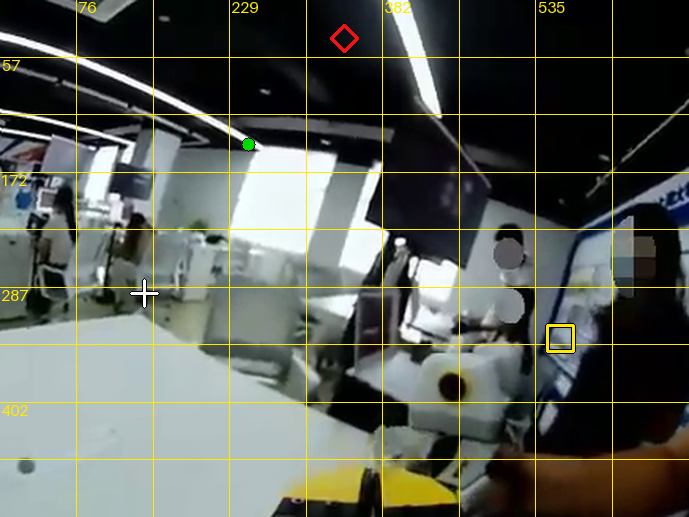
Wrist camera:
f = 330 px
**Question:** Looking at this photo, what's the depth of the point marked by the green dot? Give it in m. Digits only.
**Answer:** 5.03

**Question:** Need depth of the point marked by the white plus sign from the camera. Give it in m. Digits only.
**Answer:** 2.74

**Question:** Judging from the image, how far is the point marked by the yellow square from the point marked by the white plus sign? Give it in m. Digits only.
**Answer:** 4.20

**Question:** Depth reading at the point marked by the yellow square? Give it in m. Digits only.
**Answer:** 2.91

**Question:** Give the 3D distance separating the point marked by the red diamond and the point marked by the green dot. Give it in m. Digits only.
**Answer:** 3.05

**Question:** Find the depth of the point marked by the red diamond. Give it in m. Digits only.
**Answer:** 2.37

